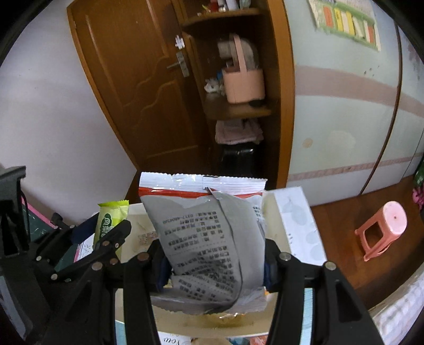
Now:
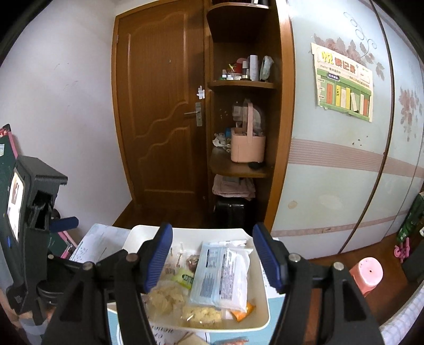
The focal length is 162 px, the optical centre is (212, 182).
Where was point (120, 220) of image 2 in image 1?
[130, 193]
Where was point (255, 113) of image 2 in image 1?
[245, 45]
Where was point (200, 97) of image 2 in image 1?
[180, 47]
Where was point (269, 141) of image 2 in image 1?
[267, 73]
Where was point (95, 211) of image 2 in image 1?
[101, 194]
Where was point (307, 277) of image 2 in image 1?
on the gripper
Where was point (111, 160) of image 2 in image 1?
[104, 138]
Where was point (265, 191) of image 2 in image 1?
[273, 131]
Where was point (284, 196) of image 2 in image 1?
[296, 134]
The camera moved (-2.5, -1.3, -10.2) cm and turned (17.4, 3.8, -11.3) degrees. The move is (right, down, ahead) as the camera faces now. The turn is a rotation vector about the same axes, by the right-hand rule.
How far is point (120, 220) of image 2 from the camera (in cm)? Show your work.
Match in image 1: (130, 193)
Lens distortion: too large to triangulate
Estimated depth ~ 139.1 cm
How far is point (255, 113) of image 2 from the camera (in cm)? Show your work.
Match in image 1: (245, 45)
Lens distortion: too large to triangulate
Estimated depth ~ 71.7 cm
